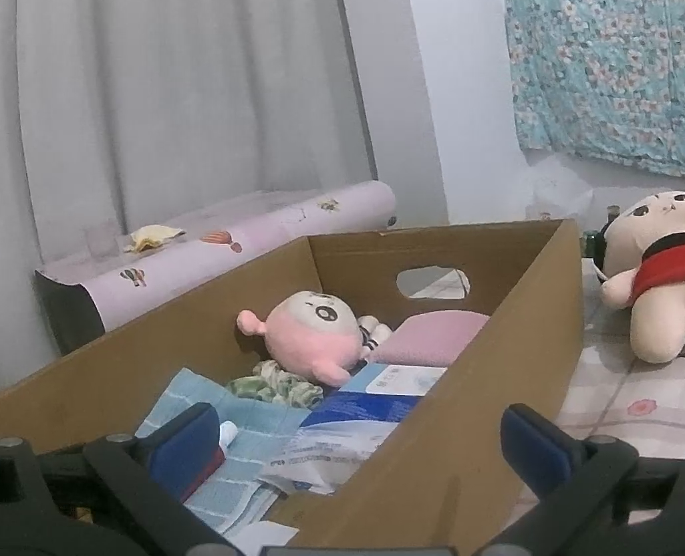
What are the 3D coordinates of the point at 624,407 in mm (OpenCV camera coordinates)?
(190, 85, 287)

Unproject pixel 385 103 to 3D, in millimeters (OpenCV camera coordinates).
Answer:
(129, -548, 1483)

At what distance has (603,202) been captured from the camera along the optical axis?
155.7cm

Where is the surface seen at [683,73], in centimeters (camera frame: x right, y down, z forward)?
(110.7, -70.4, 125.0)

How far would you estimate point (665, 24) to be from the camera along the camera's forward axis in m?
1.24

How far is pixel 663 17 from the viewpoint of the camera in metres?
1.24

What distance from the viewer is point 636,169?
1.45m

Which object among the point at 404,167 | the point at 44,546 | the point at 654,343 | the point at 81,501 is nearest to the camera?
the point at 44,546

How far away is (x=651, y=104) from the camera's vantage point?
53.44 inches

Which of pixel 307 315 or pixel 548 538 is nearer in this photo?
pixel 548 538

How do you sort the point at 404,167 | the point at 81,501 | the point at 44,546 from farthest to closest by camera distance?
1. the point at 404,167
2. the point at 81,501
3. the point at 44,546

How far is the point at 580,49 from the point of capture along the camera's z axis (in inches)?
58.33

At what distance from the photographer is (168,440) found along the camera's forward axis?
10.6 centimetres

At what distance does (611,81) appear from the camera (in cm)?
143.3

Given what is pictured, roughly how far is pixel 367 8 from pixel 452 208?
28.50 inches

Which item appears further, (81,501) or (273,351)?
(273,351)

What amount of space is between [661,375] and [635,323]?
0.168 feet

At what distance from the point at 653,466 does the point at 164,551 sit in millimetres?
89

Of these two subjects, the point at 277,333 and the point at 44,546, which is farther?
the point at 277,333

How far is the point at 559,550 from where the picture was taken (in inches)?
2.23

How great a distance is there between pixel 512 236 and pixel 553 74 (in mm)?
1518

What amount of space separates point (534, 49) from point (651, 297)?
5.244 feet

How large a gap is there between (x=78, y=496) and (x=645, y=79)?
1809 mm
